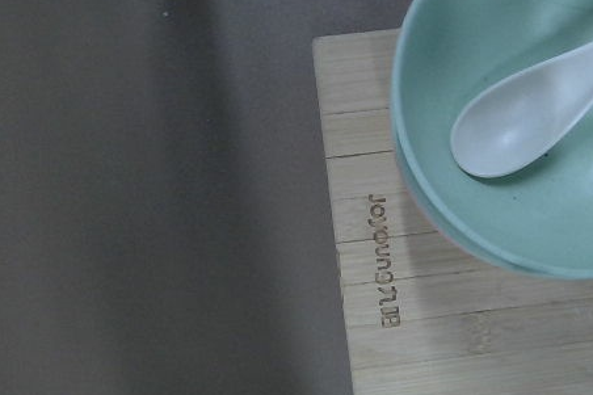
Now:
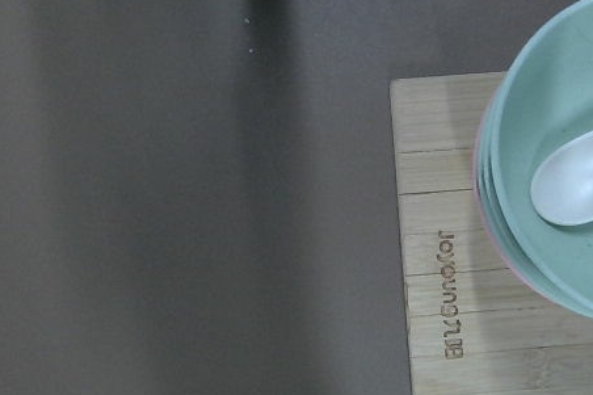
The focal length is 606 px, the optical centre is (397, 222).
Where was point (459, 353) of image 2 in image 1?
[396, 321]
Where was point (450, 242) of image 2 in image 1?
[382, 205]
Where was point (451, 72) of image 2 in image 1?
[378, 29]
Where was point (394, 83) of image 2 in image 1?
[316, 41]
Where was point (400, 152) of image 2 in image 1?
[326, 114]
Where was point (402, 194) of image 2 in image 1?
[329, 158]
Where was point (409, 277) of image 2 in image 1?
[340, 244]
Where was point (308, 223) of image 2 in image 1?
[235, 193]
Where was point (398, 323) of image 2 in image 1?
[333, 294]
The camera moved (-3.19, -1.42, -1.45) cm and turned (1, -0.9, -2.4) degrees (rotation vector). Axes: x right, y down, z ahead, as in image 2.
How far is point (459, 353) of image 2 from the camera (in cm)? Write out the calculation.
Match in image 1: (396, 321)
Lens distortion: small
Without the rotation = (396, 321) rotated by (-1, 0.9, 2.4) degrees = (401, 332)
Shift in x = 401 - 459 = -58 px
Pixels from centre = 401 - 397 = 4 px
Depth = (focal length × move right - pixels from centre × move ahead) / shift = (606 × (-3.19) - 4 × (-1.45)) / (-58) = (-1933.14 - (-5.8)) / (-58) = -1927.34 / (-58) = 33.2 cm
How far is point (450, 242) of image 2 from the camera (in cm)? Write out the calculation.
Match in image 1: (382, 205)
Lens distortion: small
Without the rotation = (382, 205) rotated by (-1, 0.9, 2.4) degrees = (392, 215)
Shift in x = 392 - 450 = -58 px
Pixels from centre = 392 - 397 = -5 px
Depth = (focal length × move right - pixels from centre × move ahead) / shift = (606 × (-3.19) - (-5) × (-1.45)) / (-58) = (-1933.14 - 7.25) / (-58) = -1940.39 / (-58) = 33.5 cm
